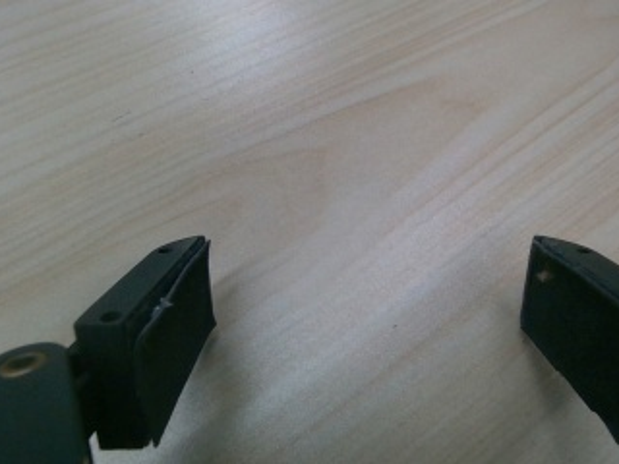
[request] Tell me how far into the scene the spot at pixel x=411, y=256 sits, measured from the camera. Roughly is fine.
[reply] 11 cm
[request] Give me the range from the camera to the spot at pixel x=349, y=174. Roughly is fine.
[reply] 13 cm
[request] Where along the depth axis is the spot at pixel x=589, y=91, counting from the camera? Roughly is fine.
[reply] 14 cm
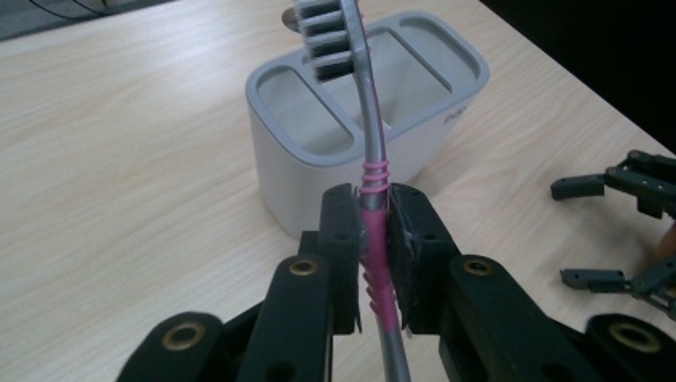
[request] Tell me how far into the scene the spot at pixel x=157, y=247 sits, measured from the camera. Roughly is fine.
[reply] 24 cm
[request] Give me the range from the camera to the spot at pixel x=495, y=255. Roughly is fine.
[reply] 29 cm
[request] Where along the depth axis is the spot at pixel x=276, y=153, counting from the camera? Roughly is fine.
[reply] 18 cm
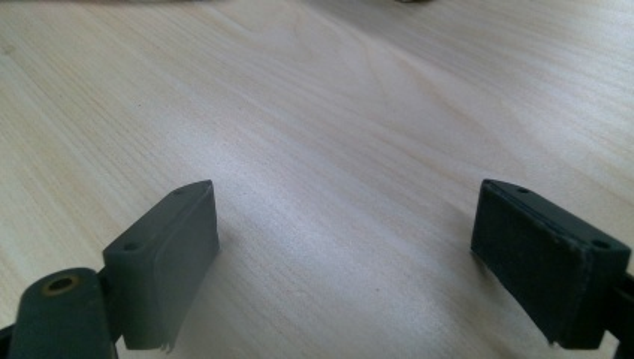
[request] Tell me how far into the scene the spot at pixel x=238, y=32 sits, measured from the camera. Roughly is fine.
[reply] 15 cm
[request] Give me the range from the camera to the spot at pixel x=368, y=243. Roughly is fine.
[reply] 10 cm
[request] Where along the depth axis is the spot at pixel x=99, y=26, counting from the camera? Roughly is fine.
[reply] 15 cm
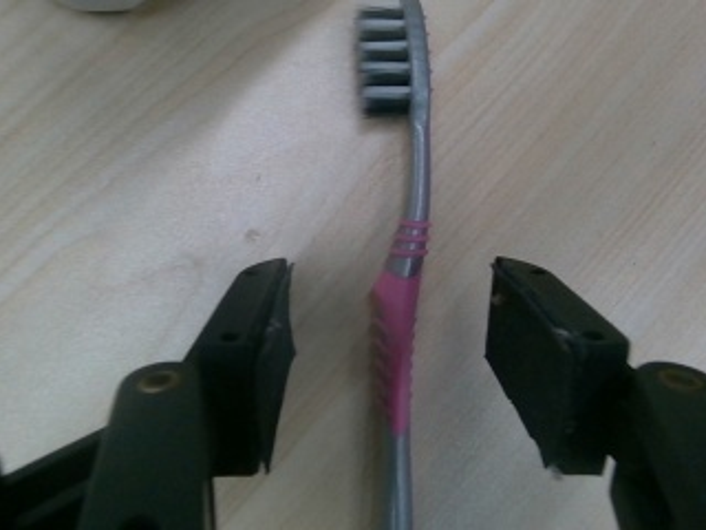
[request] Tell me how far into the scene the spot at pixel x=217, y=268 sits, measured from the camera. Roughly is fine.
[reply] 12 cm
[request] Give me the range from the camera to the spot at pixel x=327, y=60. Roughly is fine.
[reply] 12 cm
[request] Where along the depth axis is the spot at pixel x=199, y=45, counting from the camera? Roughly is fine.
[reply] 12 cm
